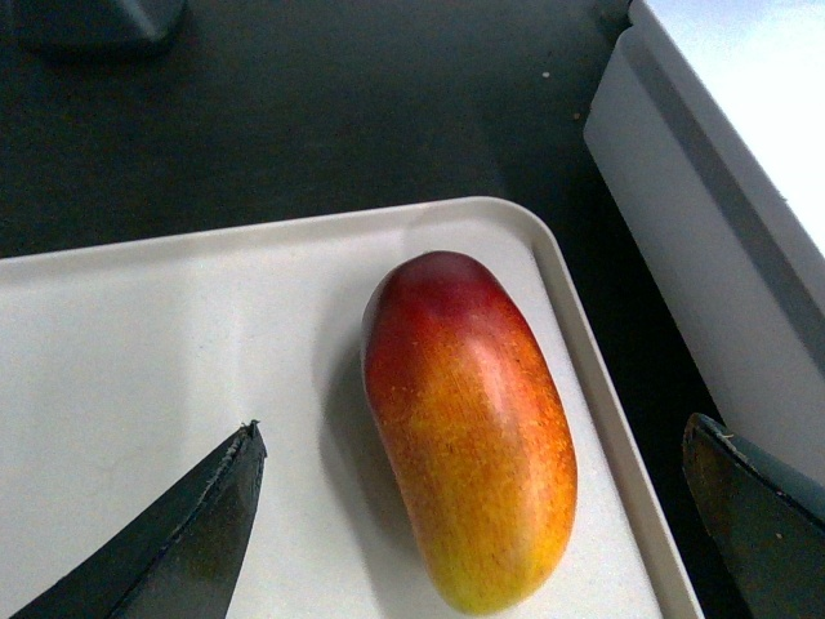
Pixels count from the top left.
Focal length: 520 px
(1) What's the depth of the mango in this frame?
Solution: From the lens, the mango is about 14.5 cm away.
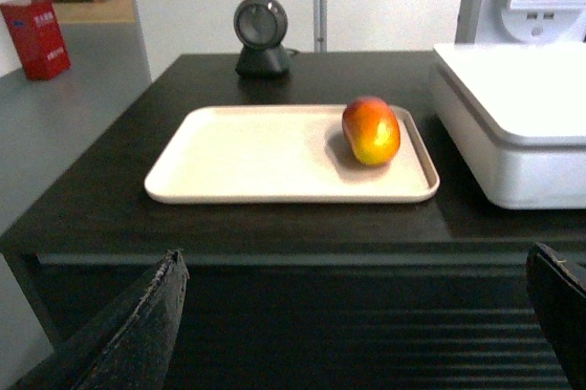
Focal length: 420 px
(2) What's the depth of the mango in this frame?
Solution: From the lens, the mango is about 45.7 cm away.
